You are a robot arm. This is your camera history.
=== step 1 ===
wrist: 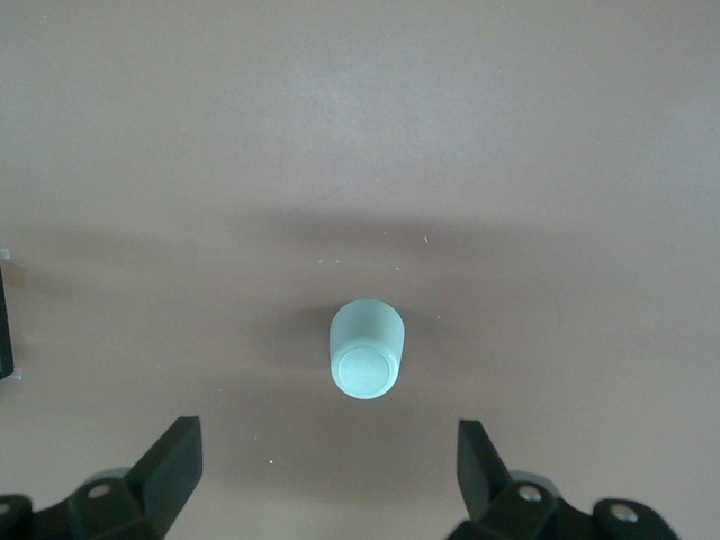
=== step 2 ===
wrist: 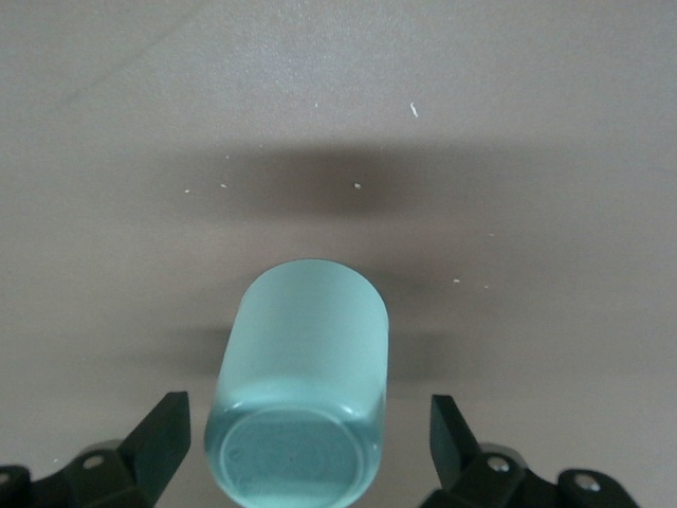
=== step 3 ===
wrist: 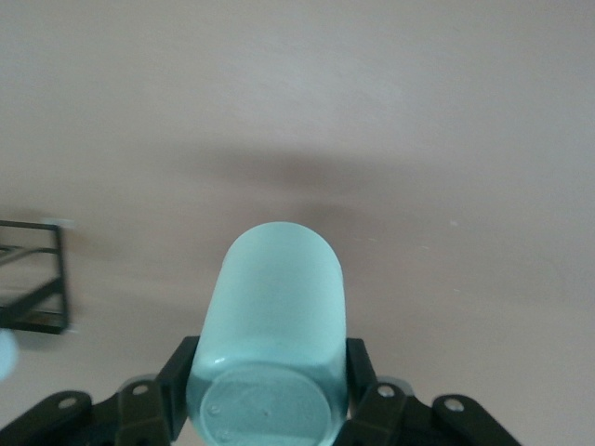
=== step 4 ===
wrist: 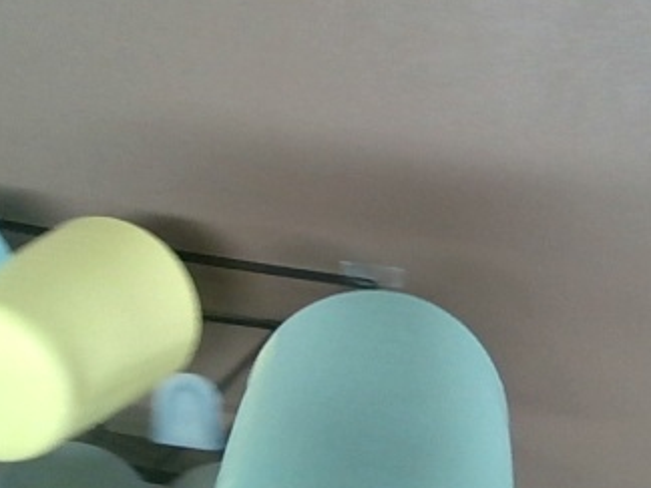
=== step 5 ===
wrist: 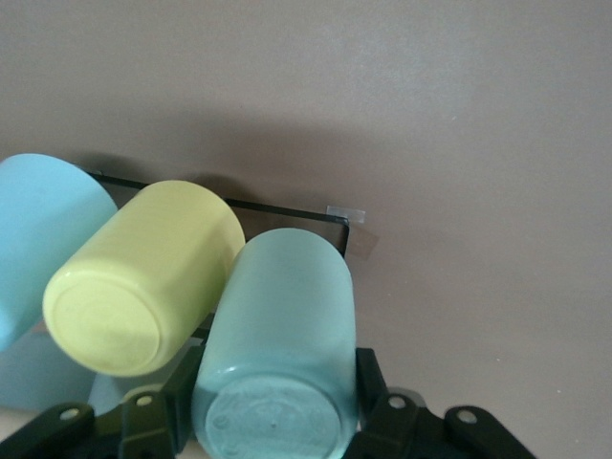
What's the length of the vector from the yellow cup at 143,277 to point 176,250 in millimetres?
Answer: 22
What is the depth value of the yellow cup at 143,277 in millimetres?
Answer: 147
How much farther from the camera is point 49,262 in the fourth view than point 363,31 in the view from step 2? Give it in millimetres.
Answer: 128
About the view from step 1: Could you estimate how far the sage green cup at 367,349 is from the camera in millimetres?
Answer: 358
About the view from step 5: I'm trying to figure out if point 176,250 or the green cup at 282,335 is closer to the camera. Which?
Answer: green cup at 282,335
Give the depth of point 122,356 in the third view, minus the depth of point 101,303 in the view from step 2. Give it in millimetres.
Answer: 244
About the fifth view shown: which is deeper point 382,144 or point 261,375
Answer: point 382,144
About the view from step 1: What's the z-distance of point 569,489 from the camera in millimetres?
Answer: 482
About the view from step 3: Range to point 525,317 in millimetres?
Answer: 416
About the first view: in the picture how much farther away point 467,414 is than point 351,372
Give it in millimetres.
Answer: 100
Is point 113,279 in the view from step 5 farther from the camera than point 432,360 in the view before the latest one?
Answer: Nope.
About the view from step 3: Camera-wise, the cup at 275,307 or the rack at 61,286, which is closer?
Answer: cup
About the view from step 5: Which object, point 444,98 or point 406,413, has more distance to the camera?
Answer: point 444,98
